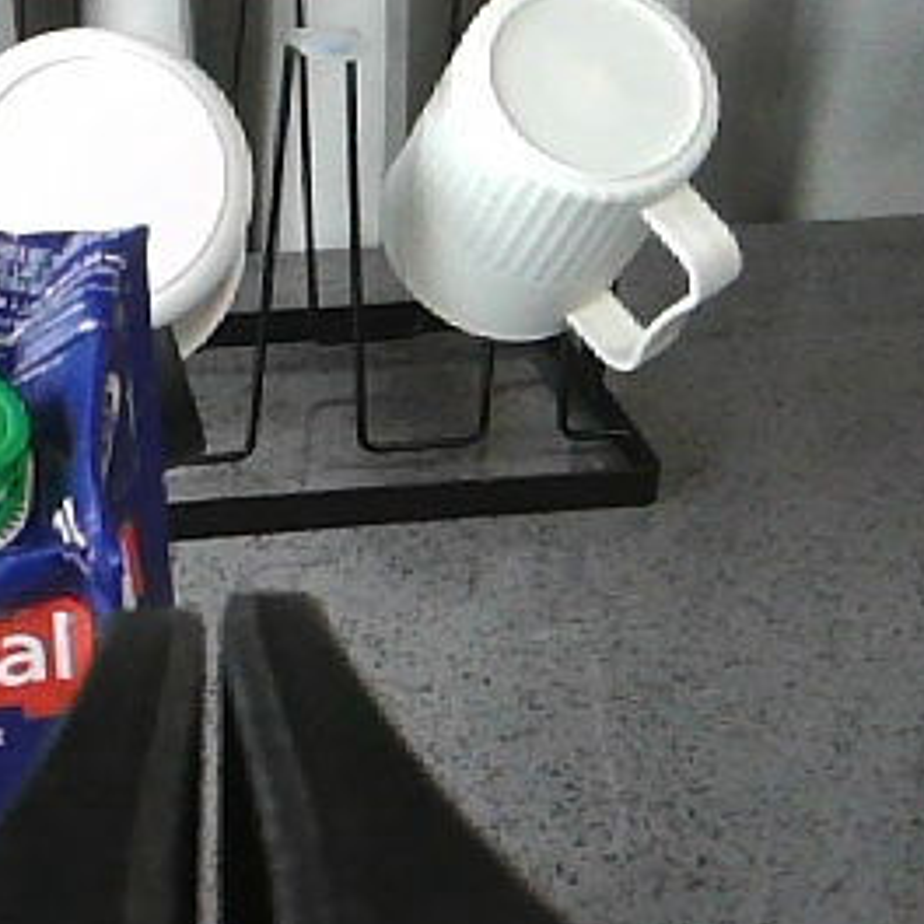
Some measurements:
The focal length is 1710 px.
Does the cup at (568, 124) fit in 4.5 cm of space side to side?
no
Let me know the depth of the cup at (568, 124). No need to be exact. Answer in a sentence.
In camera coordinates, the cup at (568, 124) has a depth of 48 cm.
